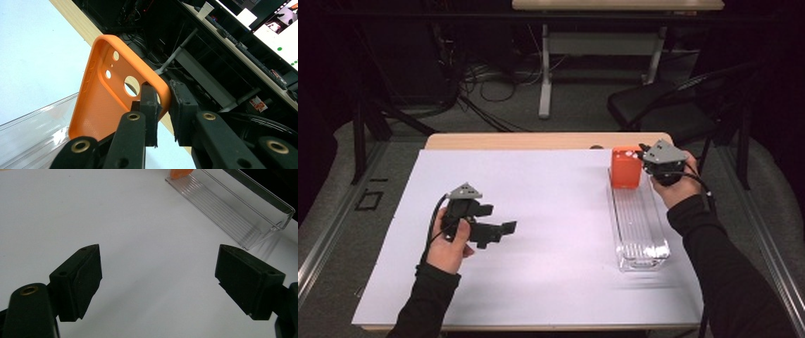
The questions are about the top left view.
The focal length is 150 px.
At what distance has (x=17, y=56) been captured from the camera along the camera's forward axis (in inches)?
9.01

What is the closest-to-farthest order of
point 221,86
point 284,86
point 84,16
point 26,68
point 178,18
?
point 26,68 → point 84,16 → point 284,86 → point 221,86 → point 178,18

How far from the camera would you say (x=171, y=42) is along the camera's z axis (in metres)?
1.857

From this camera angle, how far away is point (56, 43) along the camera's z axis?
0.289m

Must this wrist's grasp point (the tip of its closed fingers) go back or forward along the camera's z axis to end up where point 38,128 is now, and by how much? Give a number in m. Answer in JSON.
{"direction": "forward", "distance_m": 0.073}

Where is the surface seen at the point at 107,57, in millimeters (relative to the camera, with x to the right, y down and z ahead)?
(-28, -19, 105)

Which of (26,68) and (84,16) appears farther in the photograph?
(84,16)

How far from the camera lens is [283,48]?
1.129m

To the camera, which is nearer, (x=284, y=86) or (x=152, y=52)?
(x=284, y=86)

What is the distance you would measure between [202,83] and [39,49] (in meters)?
1.534

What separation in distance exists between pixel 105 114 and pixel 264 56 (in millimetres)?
1559

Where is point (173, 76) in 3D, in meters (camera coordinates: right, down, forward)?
(0.305, -0.102, 1.867)

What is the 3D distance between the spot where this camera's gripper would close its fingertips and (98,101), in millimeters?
55

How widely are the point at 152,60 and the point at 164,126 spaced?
1587 mm

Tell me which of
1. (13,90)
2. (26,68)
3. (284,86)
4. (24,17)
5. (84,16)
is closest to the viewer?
(13,90)

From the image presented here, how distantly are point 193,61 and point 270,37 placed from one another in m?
0.644

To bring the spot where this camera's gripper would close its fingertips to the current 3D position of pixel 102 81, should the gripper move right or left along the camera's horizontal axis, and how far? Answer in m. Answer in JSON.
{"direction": "left", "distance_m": 0.045}

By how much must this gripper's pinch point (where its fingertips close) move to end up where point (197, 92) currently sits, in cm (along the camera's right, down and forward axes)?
(61.5, 8.3, 183.4)

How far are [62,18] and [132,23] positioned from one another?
5.614 feet

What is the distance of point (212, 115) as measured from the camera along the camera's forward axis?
6.9 cm

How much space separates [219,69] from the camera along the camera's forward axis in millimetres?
1648

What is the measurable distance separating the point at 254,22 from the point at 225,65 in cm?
50.0

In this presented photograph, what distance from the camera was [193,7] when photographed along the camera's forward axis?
1.231 metres

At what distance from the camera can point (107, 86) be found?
0.386 ft

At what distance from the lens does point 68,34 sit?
32.5cm

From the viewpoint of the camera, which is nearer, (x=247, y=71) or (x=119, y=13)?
(x=247, y=71)

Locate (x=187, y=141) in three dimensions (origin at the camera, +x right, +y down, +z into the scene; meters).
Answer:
(0.020, 0.029, 0.077)
